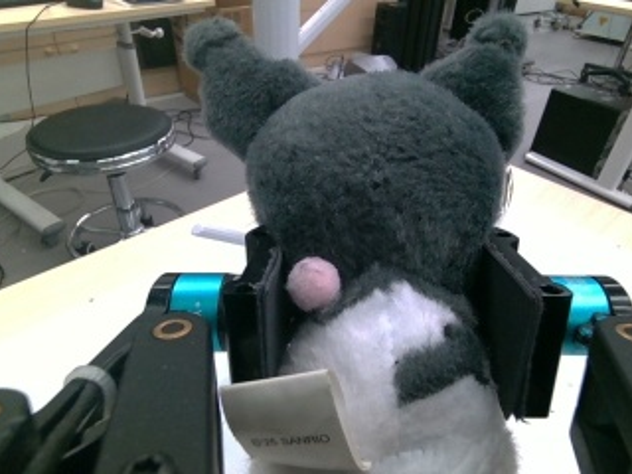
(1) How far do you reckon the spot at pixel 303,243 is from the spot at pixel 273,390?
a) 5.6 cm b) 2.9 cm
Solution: b
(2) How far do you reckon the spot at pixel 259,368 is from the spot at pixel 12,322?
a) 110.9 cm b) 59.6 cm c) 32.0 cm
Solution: c
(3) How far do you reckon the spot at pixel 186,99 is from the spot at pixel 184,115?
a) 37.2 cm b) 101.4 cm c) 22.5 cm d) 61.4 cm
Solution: c
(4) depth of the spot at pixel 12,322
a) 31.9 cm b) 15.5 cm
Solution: a
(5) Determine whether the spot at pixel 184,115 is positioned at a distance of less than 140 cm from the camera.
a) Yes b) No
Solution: b
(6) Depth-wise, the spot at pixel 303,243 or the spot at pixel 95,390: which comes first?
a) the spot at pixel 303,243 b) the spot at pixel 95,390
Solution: b
